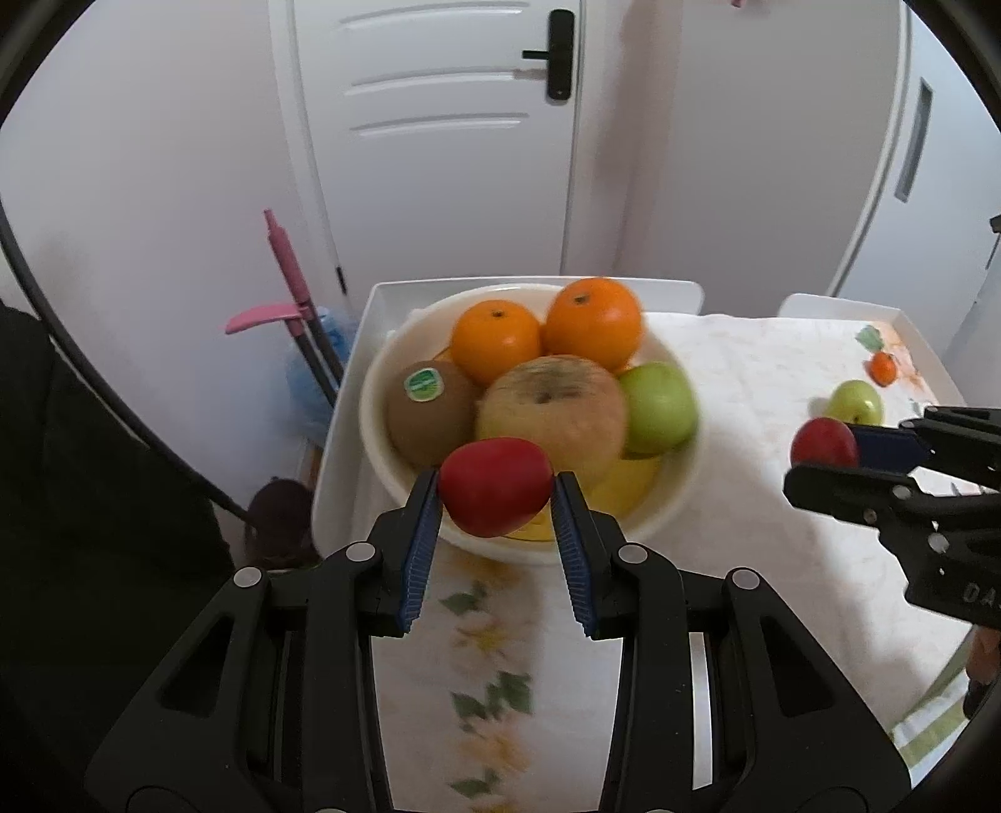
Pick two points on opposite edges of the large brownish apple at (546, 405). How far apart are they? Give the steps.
Actual size ≈ 6.6 cm
Edge pixels: (493, 382), (625, 439)
Size in the image = √((625 - 493)² + (439 - 382)²) = 144 px
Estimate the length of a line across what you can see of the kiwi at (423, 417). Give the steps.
Actual size ≈ 5.5 cm
Edge pixels: (393, 448), (465, 375)
Size in the image = √((465 - 393)² + (448 - 375)²) = 103 px
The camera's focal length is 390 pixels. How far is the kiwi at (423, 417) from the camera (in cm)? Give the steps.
Depth = focal length × actual size / size in the image = 390 × 5.5 / 103 = 20.8 cm
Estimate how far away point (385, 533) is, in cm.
8.7
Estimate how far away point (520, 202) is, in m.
1.063
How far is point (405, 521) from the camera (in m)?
0.091
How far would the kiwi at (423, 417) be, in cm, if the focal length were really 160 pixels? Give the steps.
Depth = focal length × actual size / size in the image = 160 × 5.5 / 103 = 8.5 cm
